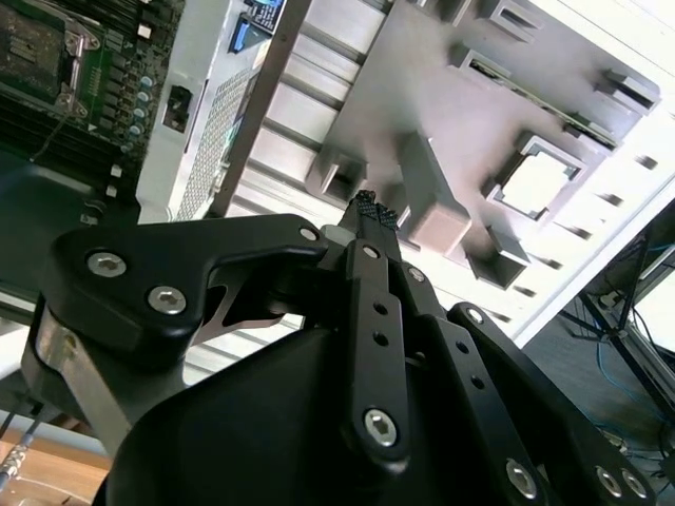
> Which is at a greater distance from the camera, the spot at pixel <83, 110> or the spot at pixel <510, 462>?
The spot at pixel <83, 110> is the farther one.
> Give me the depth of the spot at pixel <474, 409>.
I'd estimate 75 millimeters.
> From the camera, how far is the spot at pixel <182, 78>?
175 millimeters, roughly.
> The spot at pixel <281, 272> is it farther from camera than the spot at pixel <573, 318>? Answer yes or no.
no
